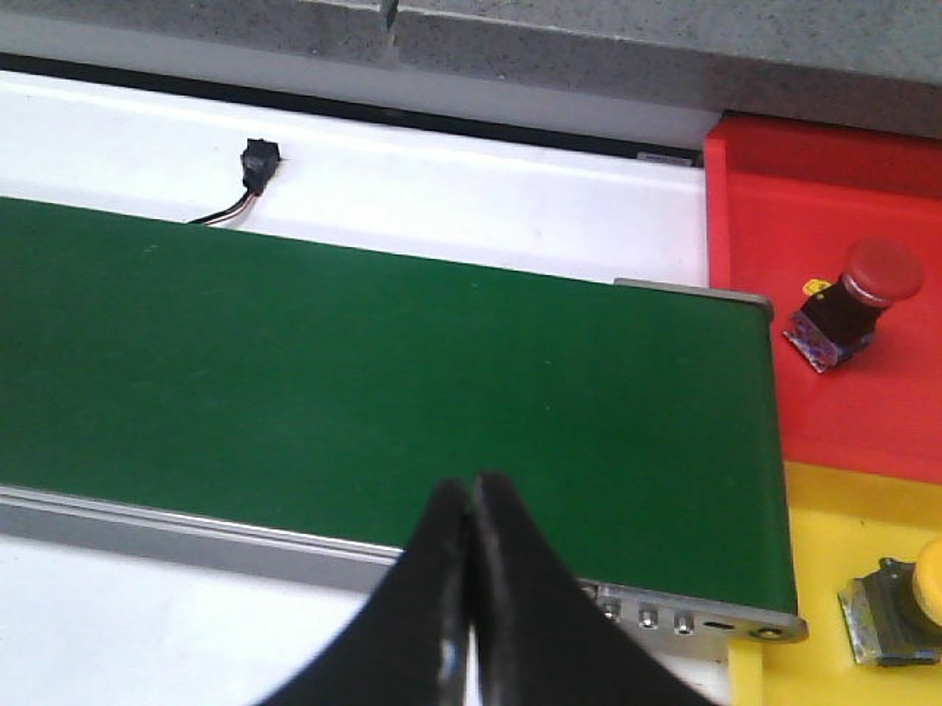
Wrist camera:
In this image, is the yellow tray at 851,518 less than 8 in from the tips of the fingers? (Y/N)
N

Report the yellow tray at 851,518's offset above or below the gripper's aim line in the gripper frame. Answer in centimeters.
down: 14.4 cm

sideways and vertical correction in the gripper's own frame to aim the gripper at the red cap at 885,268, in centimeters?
right: 20.6 cm and down: 2.4 cm

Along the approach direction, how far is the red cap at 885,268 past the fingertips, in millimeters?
248 mm

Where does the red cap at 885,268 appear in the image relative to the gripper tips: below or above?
above

